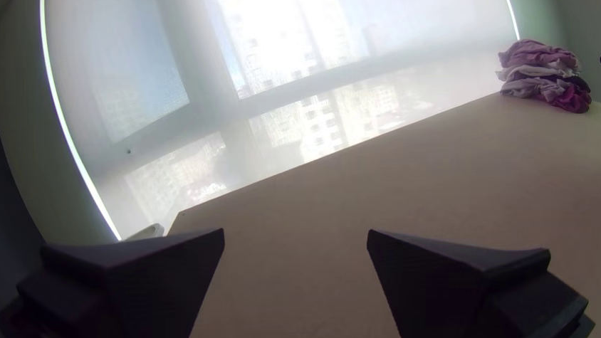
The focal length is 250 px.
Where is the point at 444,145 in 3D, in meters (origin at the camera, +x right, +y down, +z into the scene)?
(0.268, -0.045, 0.400)

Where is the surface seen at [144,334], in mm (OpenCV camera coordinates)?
(-43, 46, 46)

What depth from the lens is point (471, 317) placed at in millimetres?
42

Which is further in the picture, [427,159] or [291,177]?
[291,177]

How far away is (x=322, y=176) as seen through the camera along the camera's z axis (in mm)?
445

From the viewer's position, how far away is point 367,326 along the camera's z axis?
164mm

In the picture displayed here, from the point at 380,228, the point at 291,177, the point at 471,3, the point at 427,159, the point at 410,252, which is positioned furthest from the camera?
the point at 471,3

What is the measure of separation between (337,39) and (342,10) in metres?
0.096

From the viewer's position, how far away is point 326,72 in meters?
0.651

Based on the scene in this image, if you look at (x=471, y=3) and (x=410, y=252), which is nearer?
(x=410, y=252)

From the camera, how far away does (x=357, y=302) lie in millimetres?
190

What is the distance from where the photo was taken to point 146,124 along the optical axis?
0.597m

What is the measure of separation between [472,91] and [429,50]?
0.252 meters

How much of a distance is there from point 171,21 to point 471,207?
2.532ft

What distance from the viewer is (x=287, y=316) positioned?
19.7cm

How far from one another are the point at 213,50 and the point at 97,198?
62.7cm

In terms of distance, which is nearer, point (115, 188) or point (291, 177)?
point (291, 177)

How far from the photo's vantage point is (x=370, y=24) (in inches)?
24.61

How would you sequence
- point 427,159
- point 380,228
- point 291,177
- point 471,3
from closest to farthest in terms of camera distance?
1. point 380,228
2. point 427,159
3. point 291,177
4. point 471,3

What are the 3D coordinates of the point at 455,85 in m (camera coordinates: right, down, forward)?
(0.555, -0.302, 0.716)

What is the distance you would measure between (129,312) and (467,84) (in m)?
1.015

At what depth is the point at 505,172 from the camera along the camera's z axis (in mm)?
264

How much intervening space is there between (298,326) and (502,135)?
47.3cm
